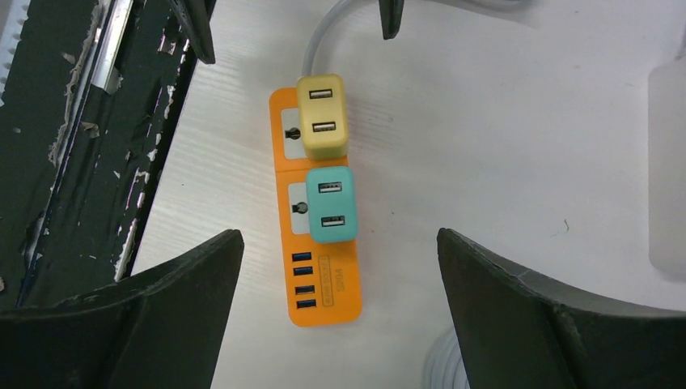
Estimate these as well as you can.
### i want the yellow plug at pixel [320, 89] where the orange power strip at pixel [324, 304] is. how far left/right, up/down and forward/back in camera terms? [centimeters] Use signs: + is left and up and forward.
0.0, -12.7, 4.2

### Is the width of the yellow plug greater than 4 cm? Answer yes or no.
no

